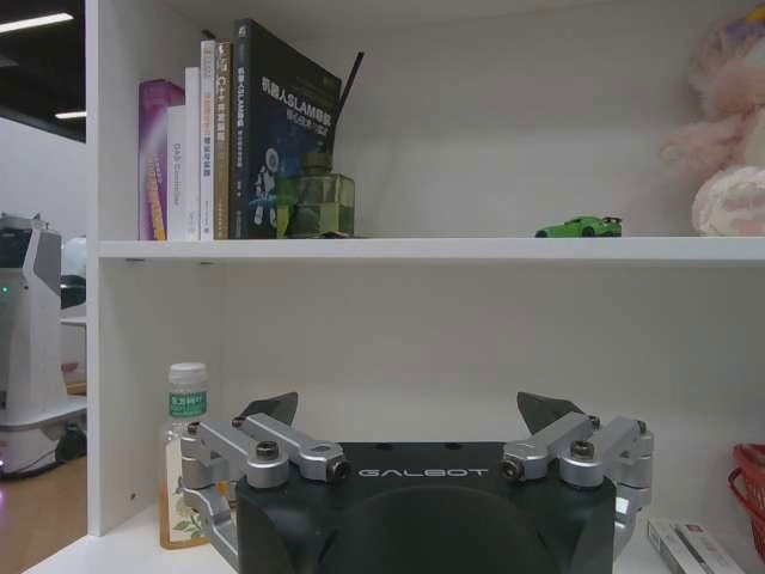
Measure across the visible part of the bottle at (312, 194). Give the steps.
Actual size ≈ 9.8 cm
Opposite edges: (276, 194), (354, 194)
Size in the image = 354 - 276 = 78 px
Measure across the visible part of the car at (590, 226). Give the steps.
Actual size ≈ 7.0 cm
Opposite edges: (544, 228), (620, 226)
Size in the image = sqrt((620 - 544)^2 + (228 - 226)^2) = 76 px
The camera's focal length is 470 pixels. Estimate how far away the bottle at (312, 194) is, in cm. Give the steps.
Depth = focal length * actual size / size in the image = 470 * 9.8 / 78 = 59.1 cm
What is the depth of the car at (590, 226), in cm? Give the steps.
Depth = focal length * actual size / size in the image = 470 * 7.0 / 76 = 43.3 cm
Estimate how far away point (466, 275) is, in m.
0.649
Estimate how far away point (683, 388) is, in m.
0.583
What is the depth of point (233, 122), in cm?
53.8
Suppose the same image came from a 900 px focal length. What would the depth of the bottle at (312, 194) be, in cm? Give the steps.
Depth = focal length * actual size / size in the image = 900 * 9.8 / 78 = 113.1 cm
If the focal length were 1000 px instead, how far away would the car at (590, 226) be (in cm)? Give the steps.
Depth = focal length * actual size / size in the image = 1000 * 7.0 / 76 = 92.1 cm
